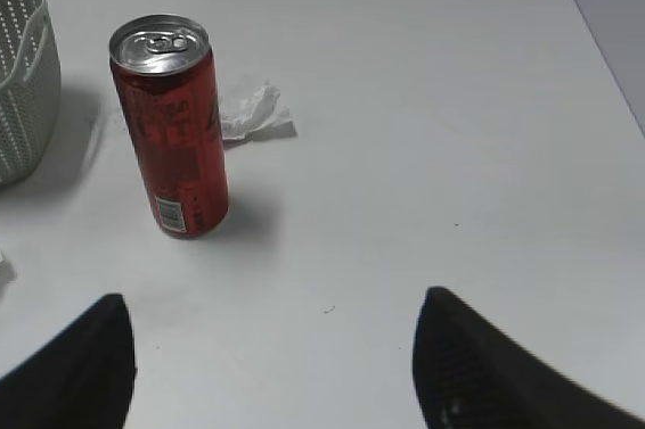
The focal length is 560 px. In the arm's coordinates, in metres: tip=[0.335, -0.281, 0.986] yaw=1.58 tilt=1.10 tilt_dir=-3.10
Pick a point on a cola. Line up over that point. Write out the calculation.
Cola: at (172, 125)
Spot straight below the gripper: below the picture
Offset right in the picture ≈ -0.060 m
Offset up in the picture ≈ 0.182 m
Picture right, in the arm's axes = (cos(yaw), sin(yaw)) = (cos(1.58), sin(1.58)) = (-0.009, 1.000)
Picture up, in the arm's axes = (-sin(yaw), cos(yaw)) = (-1.000, -0.009)
Move = offset right × picture right + offset up × picture up = -0.060 × (-0.009, 1.000) + 0.182 × (-1.000, -0.009) = (-0.181, -0.062) m
New position = tip + move = (0.335, -0.281) + (-0.181, -0.062) = (0.154, -0.343) m
Distance to move = √((-0.181)² + (-0.062)²) = 0.191 m
Already lined up (within 0.02 m)? 0.191 ≥ 0.02, so no
